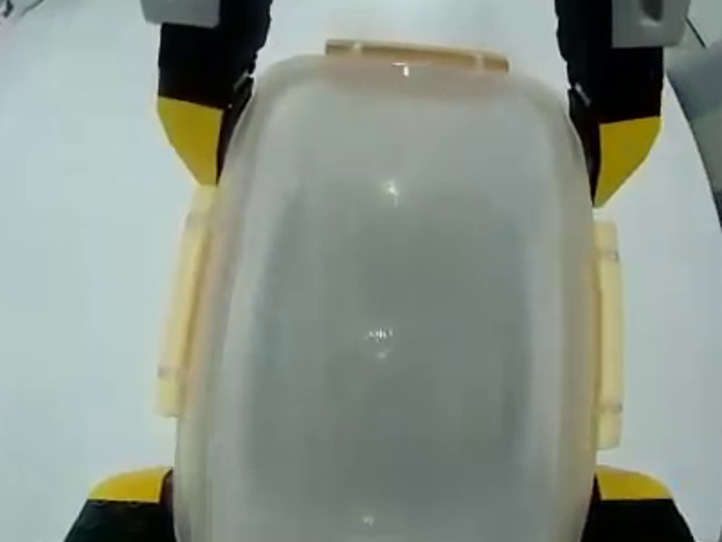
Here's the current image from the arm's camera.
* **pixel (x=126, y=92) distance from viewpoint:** 0.21 m
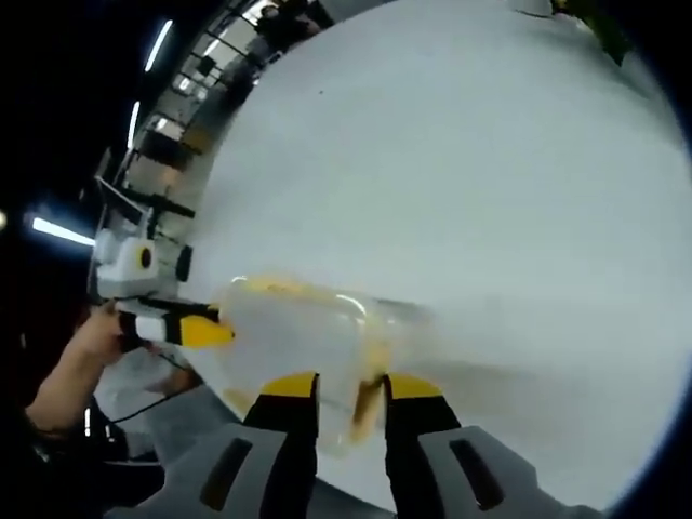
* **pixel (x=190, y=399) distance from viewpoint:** 0.32 m
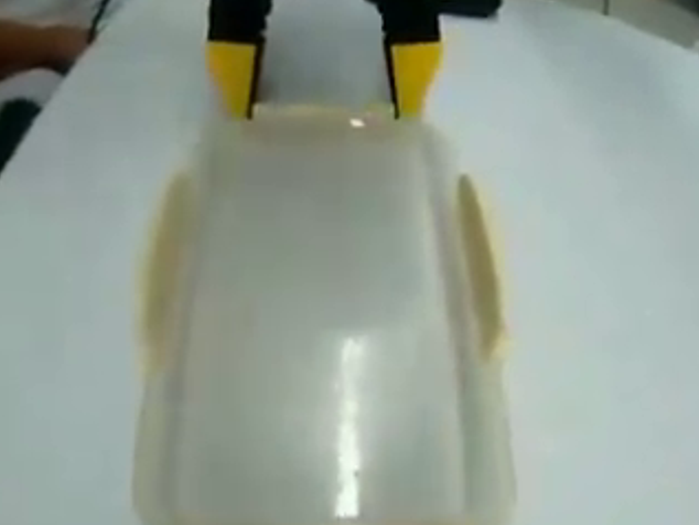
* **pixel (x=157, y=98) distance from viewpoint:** 0.23 m
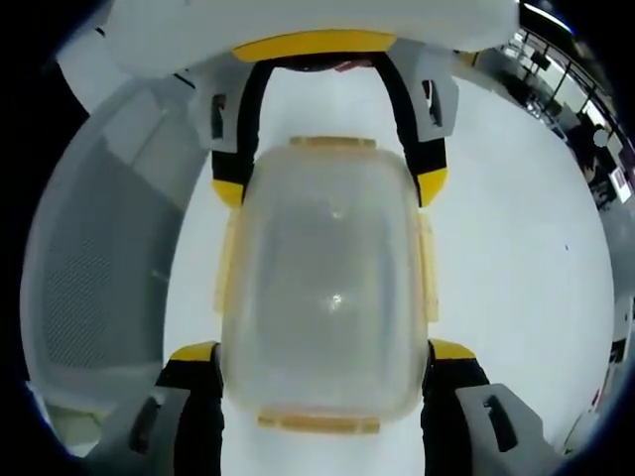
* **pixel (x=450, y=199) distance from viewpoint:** 0.20 m
